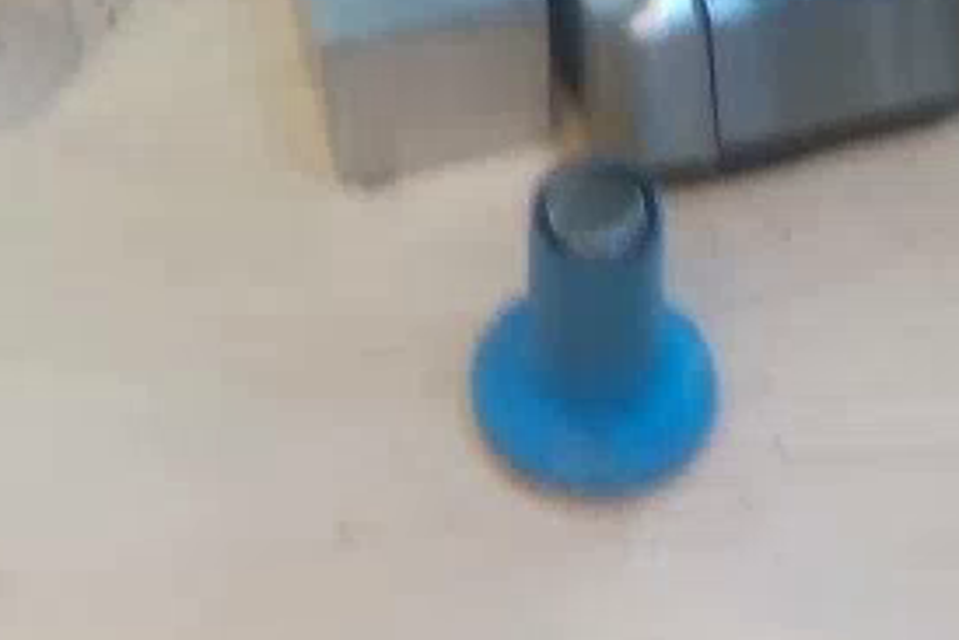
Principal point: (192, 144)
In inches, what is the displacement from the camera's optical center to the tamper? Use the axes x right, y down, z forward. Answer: (3.1, 1.7, 16.3)
